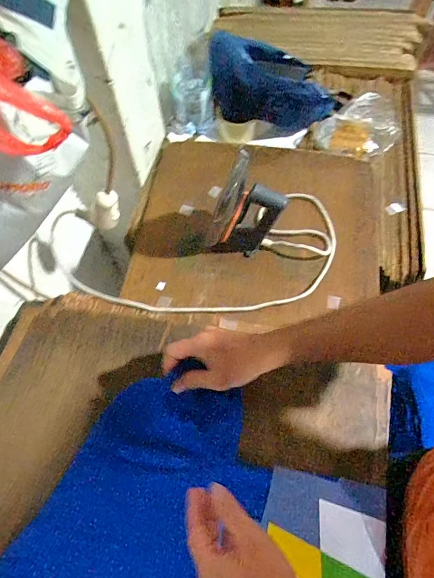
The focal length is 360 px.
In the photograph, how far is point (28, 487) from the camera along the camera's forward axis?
514mm

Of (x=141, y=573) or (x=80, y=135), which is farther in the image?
(x=141, y=573)

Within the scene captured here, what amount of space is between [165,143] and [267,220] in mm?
343

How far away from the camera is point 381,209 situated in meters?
0.727

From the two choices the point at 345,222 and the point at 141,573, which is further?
the point at 345,222

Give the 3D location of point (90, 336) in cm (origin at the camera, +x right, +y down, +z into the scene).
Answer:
(-21.7, 8.2, 61.8)

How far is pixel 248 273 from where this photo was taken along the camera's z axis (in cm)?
66.5

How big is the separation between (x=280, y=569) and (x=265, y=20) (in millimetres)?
1338

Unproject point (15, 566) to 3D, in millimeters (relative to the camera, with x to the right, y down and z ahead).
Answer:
(-259, 357, 465)

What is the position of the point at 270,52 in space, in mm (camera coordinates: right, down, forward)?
(125, -550, 840)

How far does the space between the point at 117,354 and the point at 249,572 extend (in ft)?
1.217

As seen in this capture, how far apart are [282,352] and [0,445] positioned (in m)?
0.438

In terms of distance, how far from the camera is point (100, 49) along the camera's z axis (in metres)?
0.542

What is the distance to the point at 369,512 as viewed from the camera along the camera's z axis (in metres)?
0.473

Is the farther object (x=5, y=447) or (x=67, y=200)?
(x=67, y=200)

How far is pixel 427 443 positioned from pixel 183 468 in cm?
93.8

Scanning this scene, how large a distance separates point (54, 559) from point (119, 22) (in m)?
0.777

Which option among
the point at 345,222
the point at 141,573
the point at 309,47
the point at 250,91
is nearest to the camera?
the point at 141,573

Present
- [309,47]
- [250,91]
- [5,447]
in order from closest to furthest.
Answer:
[5,447], [250,91], [309,47]

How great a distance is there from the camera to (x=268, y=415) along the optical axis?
1.766 ft

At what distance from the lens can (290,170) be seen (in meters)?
0.778

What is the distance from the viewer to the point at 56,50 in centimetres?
31.2

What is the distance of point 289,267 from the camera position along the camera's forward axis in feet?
2.187
